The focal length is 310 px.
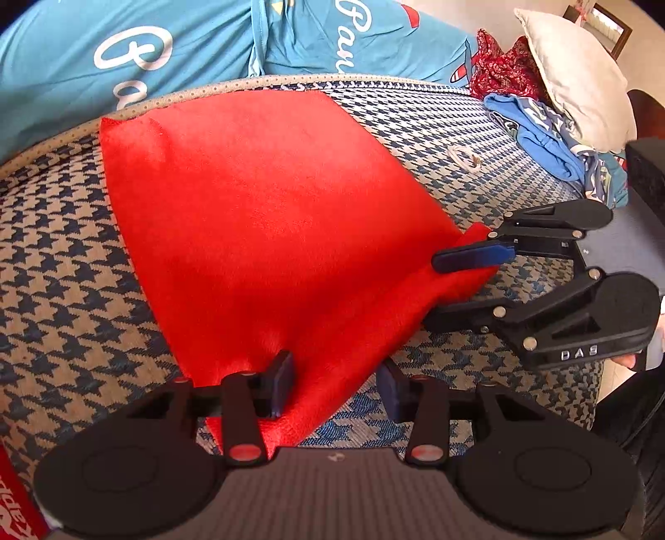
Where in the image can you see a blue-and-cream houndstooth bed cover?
(62,249)

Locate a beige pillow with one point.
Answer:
[582,74]

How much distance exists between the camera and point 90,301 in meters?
0.139

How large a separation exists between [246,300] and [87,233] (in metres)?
0.127

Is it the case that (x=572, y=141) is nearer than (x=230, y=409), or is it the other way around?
(x=230, y=409)

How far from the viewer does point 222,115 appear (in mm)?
217

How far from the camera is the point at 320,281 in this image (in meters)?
0.178

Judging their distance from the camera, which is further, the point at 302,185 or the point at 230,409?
the point at 302,185

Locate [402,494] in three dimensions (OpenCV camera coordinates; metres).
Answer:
(0.012, 0.037, 0.046)

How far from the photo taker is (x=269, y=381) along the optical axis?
114 mm

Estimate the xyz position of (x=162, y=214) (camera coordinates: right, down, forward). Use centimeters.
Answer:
(-10.5, -4.5, 16.4)

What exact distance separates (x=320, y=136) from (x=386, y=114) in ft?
0.577

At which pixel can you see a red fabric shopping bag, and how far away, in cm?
[270,216], 18.9 cm

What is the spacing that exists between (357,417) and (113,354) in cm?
13.7

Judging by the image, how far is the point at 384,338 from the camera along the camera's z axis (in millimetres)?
162

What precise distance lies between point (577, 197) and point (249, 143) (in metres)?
0.668

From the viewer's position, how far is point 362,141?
26.1 centimetres

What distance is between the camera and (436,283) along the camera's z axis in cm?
20.0

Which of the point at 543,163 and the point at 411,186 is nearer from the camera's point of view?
the point at 411,186

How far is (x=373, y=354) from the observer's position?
0.155m
